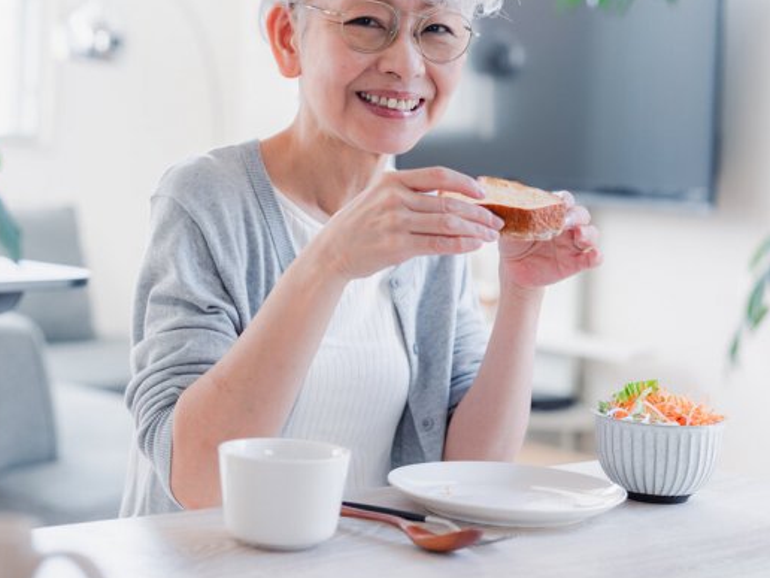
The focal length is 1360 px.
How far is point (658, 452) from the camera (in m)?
1.303
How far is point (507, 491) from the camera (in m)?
1.261
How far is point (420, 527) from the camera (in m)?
1.083
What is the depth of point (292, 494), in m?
1.052
